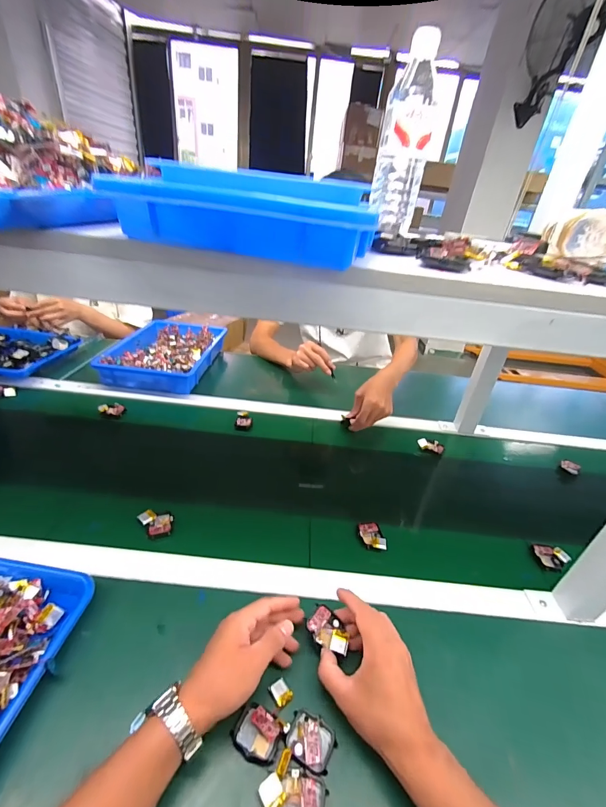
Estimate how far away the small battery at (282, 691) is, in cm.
38.3
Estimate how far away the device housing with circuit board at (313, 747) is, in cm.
35.0
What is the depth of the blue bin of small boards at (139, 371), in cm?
96.8
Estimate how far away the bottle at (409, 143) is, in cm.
46.3
